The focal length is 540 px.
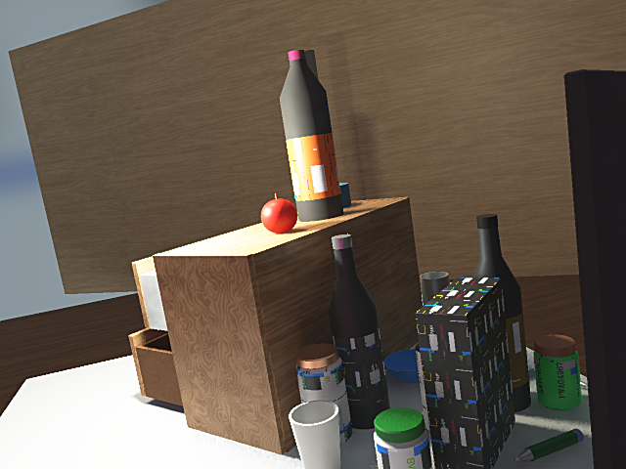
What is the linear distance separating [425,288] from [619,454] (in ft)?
3.21

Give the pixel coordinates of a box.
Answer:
[467,373]

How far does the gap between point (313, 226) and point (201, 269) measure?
0.22 metres

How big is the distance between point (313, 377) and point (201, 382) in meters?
0.21

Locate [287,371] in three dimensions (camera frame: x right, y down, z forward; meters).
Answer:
(-0.039, 0.207, 0.813)

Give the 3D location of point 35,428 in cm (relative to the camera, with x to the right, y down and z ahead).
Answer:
(-52.6, 36.8, 102.3)

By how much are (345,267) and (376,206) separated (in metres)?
0.28

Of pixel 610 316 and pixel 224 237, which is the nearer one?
pixel 610 316

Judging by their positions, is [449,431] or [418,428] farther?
[449,431]

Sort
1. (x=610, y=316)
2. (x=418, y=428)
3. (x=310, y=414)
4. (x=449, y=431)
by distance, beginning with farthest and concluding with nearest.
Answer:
(x=310, y=414)
(x=449, y=431)
(x=418, y=428)
(x=610, y=316)

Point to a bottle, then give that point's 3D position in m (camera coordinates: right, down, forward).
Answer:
[310, 143], at (-0.004, -0.165, 0.976)

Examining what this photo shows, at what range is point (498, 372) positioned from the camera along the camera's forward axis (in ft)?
2.40

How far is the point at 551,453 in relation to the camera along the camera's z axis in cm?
71.0

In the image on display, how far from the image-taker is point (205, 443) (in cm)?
87.3

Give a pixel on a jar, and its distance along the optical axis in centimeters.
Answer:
(324,381), 78.0 centimeters

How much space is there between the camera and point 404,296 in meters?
1.11

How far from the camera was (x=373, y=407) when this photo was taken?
83.4 centimetres

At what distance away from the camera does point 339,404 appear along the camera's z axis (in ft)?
2.60

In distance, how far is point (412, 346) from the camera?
113.4cm

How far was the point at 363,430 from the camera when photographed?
0.84 metres
